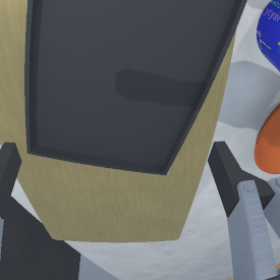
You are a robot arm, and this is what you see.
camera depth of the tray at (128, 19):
16.7 cm.
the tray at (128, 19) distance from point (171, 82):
6.6 cm.
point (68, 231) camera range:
41.0 cm.
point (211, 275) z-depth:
70.7 cm.
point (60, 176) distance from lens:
29.6 cm.
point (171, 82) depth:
20.7 cm.
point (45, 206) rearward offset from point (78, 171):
5.8 cm.
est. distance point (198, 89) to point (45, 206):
27.5 cm.
